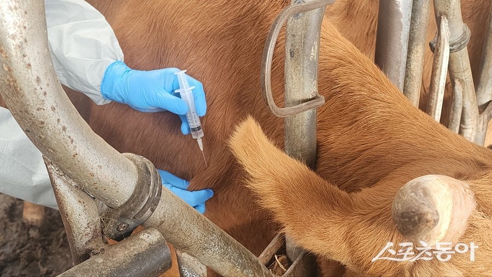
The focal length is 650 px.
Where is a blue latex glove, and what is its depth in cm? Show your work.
Pixel: (151, 91)
Edge pixels: (103, 78), (205, 106)
Size in pixels = √((205 - 103)² + (106 - 78)²) = 106 px
True size ≈ 17.9 cm
Depth = focal length · true size / size in pixels = 650 · 17.9 / 106 = 109.8 cm
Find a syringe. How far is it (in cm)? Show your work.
Pixel: (191, 109)
Edge pixels: (180, 71), (206, 165)
Size in pixels = √((206 - 180)² + (165 - 71)²) = 98 px
True size ≈ 15.9 cm
Depth = focal length · true size / size in pixels = 650 · 15.9 / 98 = 105.5 cm
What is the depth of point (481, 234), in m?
0.689
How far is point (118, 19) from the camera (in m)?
1.253
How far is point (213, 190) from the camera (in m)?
1.134
